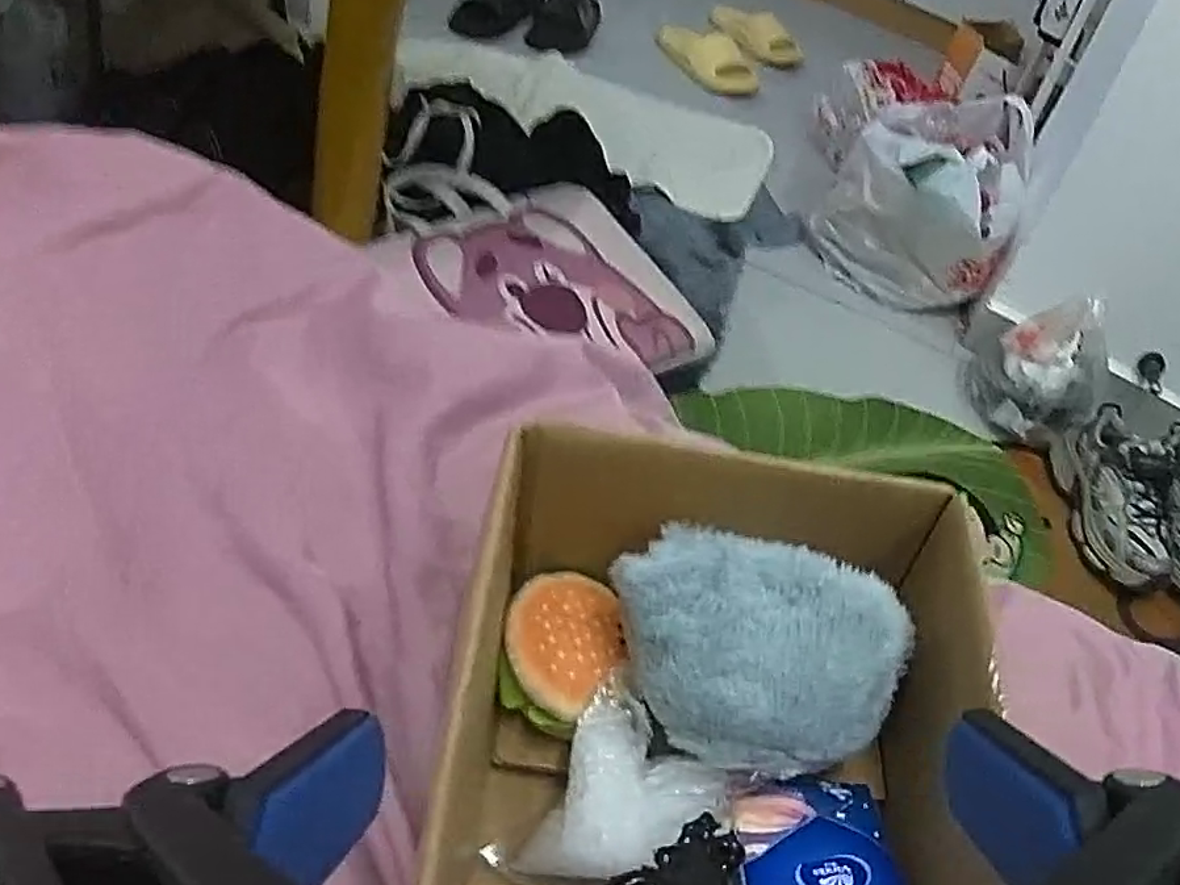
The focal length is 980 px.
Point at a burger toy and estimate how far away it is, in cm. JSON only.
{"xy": [559, 646], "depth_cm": 32.5}
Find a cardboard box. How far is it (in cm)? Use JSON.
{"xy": [927, 534], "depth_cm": 33.8}
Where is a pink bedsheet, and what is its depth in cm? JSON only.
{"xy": [26, 455], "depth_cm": 34.3}
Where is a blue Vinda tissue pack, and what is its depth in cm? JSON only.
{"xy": [828, 883], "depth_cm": 27.5}
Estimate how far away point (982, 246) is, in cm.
126.9
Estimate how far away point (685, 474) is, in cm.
32.5
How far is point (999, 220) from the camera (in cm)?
127.2
